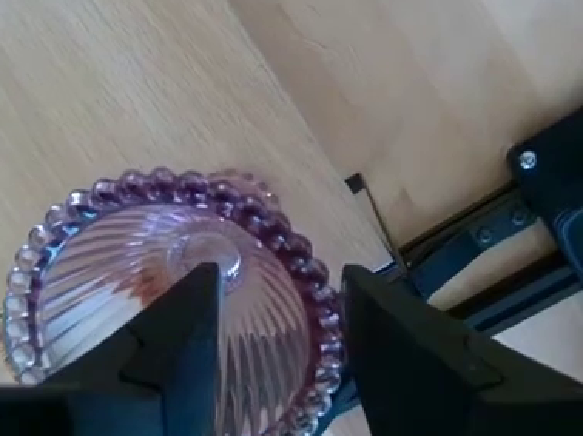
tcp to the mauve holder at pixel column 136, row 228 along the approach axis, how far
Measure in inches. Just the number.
0.7
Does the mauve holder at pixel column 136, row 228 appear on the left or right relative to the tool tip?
left
